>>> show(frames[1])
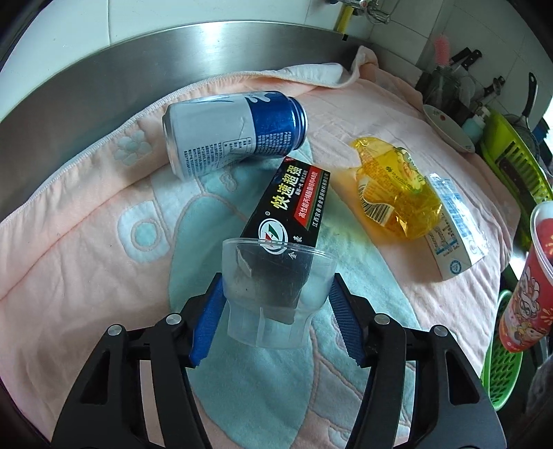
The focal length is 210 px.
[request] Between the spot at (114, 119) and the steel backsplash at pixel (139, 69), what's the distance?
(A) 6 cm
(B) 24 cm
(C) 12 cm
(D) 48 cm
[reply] (A) 6 cm
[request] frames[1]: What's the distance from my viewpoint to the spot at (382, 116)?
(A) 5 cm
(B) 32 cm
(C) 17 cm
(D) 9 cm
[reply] (B) 32 cm
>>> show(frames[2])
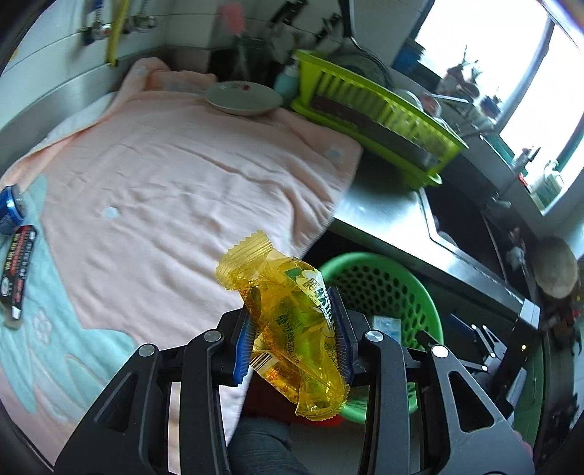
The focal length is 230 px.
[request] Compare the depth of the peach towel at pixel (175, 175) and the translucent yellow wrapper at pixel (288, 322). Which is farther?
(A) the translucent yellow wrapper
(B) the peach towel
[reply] (B) the peach towel
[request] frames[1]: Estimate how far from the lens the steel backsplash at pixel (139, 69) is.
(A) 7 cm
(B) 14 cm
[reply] (B) 14 cm
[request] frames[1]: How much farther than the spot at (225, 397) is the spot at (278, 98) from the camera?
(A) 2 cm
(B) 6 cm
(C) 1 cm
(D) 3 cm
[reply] (B) 6 cm
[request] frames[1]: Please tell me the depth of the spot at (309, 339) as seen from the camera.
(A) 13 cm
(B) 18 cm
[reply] (A) 13 cm
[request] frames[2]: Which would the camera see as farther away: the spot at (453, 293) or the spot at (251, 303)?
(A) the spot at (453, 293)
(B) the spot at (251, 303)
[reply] (A) the spot at (453, 293)
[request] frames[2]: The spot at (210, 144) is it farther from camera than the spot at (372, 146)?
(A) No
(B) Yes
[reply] (A) No
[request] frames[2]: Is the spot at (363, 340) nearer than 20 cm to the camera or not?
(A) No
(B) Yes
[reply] (B) Yes
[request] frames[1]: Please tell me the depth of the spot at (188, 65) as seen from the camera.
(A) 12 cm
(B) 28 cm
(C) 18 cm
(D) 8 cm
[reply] (C) 18 cm
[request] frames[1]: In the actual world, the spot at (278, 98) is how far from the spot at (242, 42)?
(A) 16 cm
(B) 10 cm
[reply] (A) 16 cm
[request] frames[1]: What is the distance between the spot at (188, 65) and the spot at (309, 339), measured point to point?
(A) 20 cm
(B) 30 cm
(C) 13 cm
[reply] (B) 30 cm
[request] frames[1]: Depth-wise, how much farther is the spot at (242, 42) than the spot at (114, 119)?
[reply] 5 cm
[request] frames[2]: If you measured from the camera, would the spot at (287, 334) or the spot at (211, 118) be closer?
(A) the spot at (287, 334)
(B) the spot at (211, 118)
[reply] (A) the spot at (287, 334)
